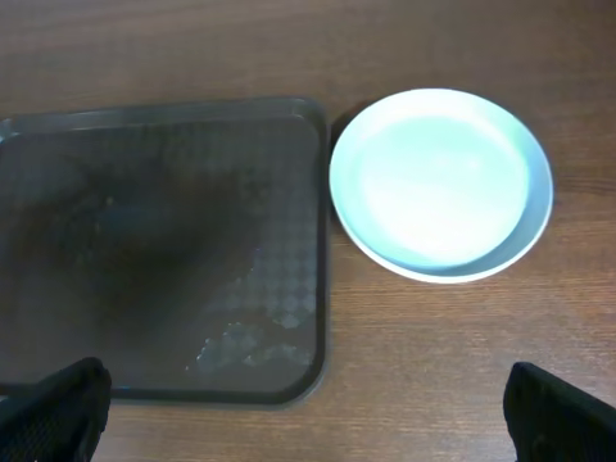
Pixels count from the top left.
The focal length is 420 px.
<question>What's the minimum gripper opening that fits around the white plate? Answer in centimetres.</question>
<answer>18.8 cm</answer>
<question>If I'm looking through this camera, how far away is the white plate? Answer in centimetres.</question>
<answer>38.7 cm</answer>
